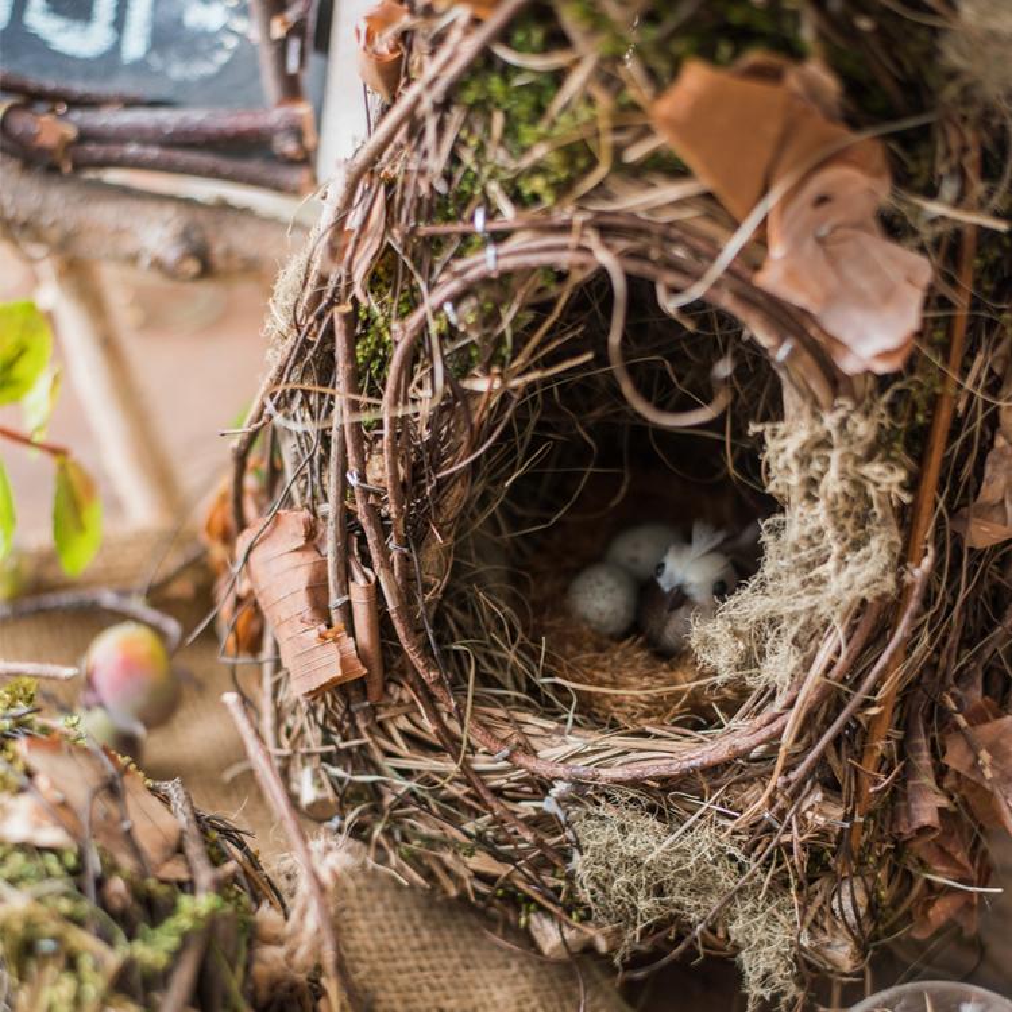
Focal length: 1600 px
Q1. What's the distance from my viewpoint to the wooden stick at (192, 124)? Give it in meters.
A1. ~0.65m

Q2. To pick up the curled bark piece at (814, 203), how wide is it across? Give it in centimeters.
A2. ~4cm

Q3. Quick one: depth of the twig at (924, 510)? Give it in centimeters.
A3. ~45cm

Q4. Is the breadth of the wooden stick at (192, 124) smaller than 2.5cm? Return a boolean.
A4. True

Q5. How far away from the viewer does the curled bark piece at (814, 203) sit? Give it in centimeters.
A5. ~41cm

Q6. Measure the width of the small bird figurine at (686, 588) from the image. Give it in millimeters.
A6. ~26mm

